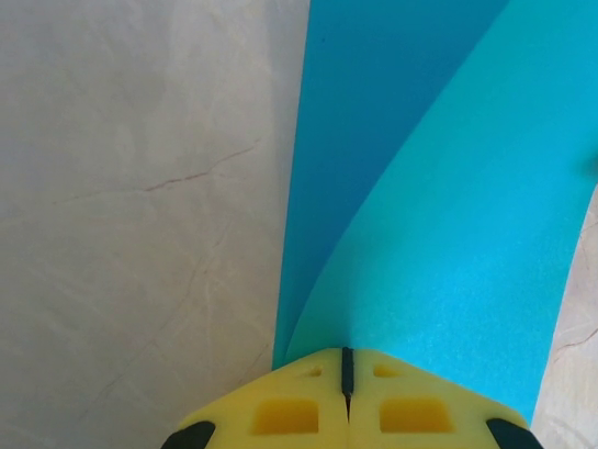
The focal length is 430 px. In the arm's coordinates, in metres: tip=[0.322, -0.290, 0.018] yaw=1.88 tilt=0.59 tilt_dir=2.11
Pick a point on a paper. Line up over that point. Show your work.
Paper: pixel (472, 103)
Spot straight below the gripper: (343, 367)
Error right in the picture ≈ 0.030 m
Error up in the picture ≈ 0.054 m
Picture right, in the arm's axes = (cos(yaw), sin(yaw)) = (cos(1.88), sin(1.88)) = (-0.304, 0.953)
Picture up, in the arm's axes = (-sin(yaw), cos(yaw)) = (-0.953, -0.304)
Move = error right × picture right + error up × picture up = 0.030 × (-0.304, 0.953) + 0.054 × (-0.953, -0.304) = (-0.061, 0.012) m
New position = tip + move = (0.322, -0.290) + (-0.061, 0.012) = (0.261, -0.278) m
Length of the move = √((-0.061)² + 0.012²) = 0.062 m
Already lined up (within 0.02 m)? 0.062 ≥ 0.02, so no
